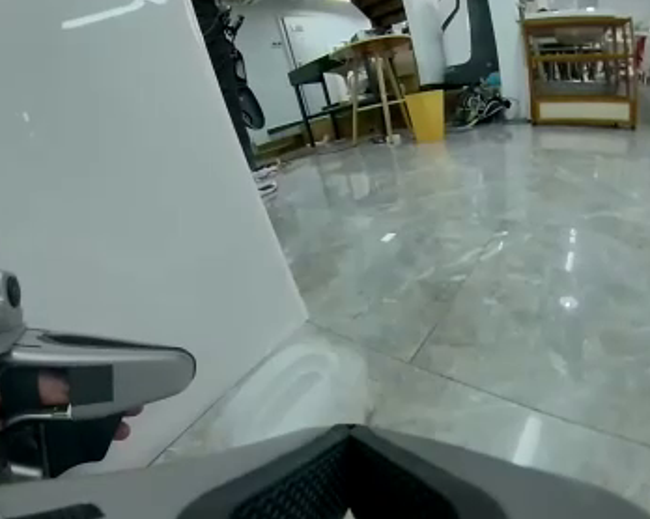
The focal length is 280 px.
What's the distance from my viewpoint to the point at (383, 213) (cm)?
Depth: 69.4 cm.
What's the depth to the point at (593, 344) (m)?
About 0.215 m from the camera.
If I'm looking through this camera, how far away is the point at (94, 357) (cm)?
Depth: 11.8 cm.
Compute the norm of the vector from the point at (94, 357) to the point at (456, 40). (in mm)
The distance is about 3351 mm.
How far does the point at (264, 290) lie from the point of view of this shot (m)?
I'd estimate 0.347 m.
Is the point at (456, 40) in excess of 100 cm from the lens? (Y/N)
Y
